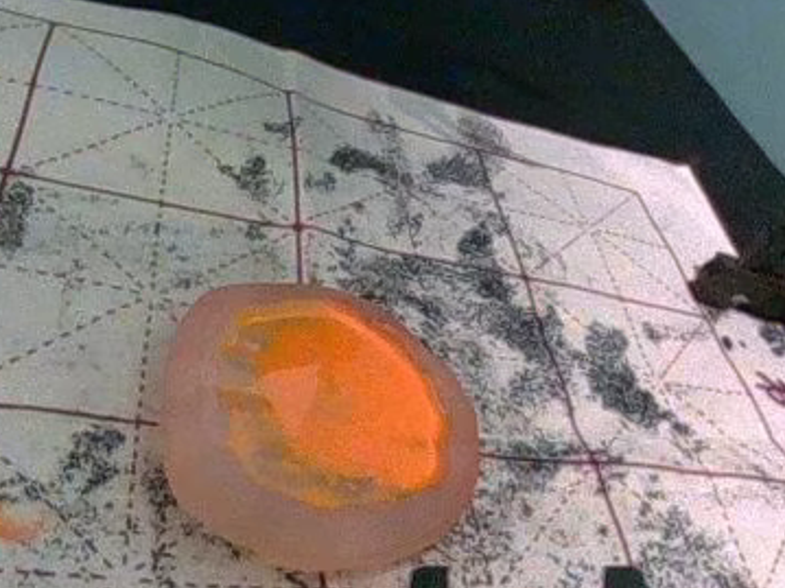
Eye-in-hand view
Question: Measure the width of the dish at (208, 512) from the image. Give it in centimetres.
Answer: About 9.3cm.

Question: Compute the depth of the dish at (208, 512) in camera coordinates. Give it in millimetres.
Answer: About 216mm.

